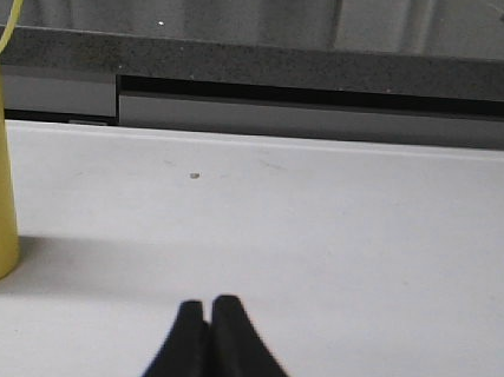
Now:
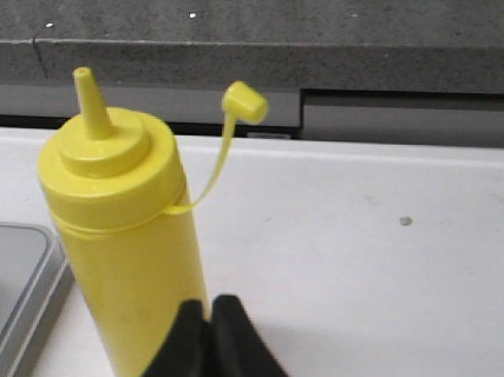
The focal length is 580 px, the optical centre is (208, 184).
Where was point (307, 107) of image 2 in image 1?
[122, 97]
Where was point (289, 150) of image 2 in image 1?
[104, 132]
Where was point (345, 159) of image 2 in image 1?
[152, 138]
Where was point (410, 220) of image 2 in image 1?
[197, 175]
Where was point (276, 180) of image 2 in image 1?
[91, 149]
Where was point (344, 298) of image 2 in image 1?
[138, 221]
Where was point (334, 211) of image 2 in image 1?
[138, 169]
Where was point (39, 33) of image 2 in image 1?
out of view
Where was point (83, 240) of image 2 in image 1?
out of view
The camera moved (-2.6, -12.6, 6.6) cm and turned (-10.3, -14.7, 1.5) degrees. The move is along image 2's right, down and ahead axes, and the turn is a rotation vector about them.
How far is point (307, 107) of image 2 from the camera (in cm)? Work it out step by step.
In image 1: (122, 97)
Lens distortion: small
Corrected for the turn = (122, 97) rotated by (10.3, 14.7, -1.5) degrees = (268, -13)
Parallax in y = -13 - 107 = -120 px
Pixels from centre = -13 - 184 = -197 px
Depth = (focal length * move down - pixels from centre * move ahead) / parallax = (580 * (-12.6) - (-197) * 6.6) / (-120) = (-7308 - (-1300.2)) / (-120) = -6007.8 / (-120) = 50.1 cm
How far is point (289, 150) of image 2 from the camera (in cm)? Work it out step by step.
In image 1: (104, 132)
Lens distortion: small
Corrected for the turn = (104, 132) rotated by (10.3, 14.7, -1.5) degrees = (251, 26)
Parallax in y = 26 - 150 = -124 px
Pixels from centre = 26 - 184 = -158 px
Depth = (focal length * move down - pixels from centre * move ahead) / parallax = (580 * (-12.6) - (-158) * 6.6) / (-124) = (-7308 - (-1042.8)) / (-124) = -6265.2 / (-124) = 50.5 cm
